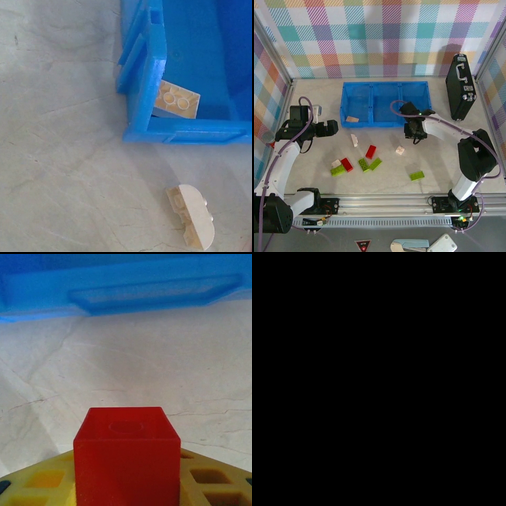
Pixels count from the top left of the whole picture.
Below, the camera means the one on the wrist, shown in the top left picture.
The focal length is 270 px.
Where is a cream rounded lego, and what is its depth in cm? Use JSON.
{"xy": [193, 215], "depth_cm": 24.8}
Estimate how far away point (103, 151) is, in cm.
27.1
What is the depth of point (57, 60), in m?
0.278
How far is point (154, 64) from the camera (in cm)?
17.9
